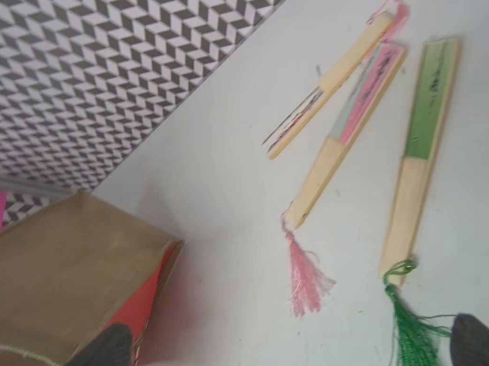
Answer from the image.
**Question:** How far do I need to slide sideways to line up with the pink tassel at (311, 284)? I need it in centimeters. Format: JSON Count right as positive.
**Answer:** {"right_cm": 5.6}

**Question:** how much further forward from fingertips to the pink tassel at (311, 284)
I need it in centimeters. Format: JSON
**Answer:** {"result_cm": 16.3}

